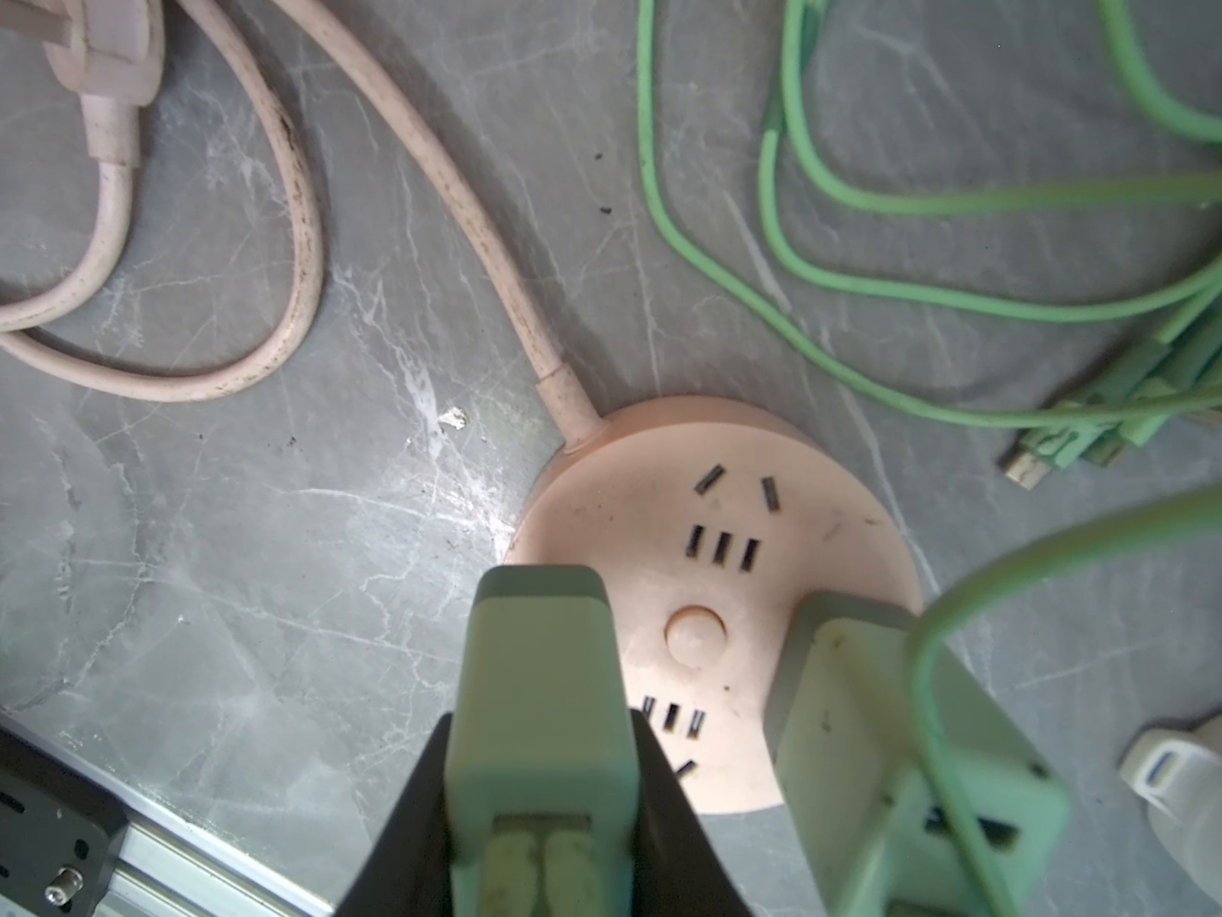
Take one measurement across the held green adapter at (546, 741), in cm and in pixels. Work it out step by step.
Actual span ≈ 2.5 cm
Endpoints: (448, 741), (635, 741)
Apparent span = 635 - 448 = 187 px
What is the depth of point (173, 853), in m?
0.22
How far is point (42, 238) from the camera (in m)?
0.16
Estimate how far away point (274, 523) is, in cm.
16.9
